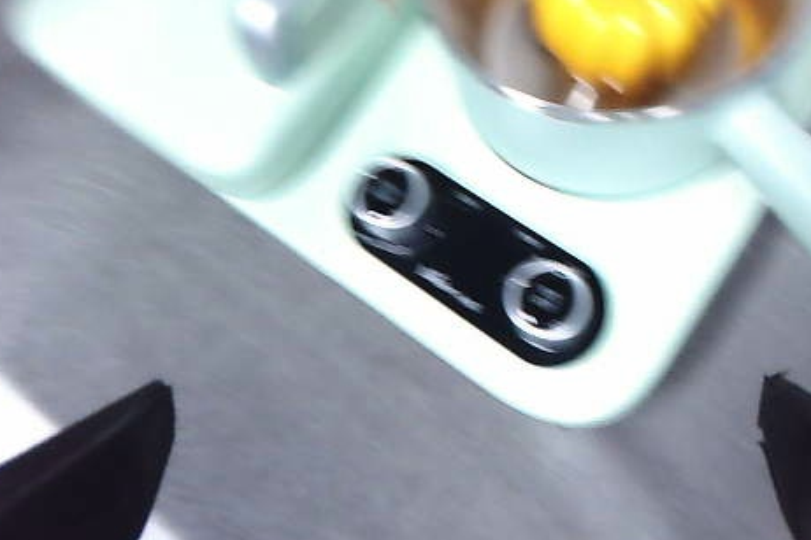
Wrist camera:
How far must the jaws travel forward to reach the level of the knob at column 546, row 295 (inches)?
7 inches
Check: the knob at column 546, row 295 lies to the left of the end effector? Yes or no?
no
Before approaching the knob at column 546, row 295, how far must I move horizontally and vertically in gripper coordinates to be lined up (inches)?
right 1 inch, down 3 inches
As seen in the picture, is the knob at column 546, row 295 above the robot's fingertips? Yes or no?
yes
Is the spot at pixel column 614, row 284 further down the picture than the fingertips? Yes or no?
no
